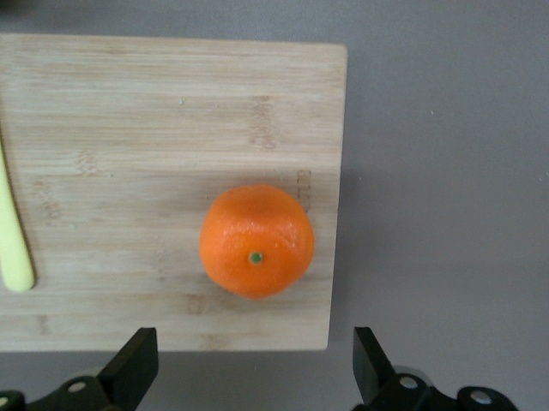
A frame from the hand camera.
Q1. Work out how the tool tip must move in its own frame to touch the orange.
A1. 2 mm left, 37 mm up and 31 mm forward.

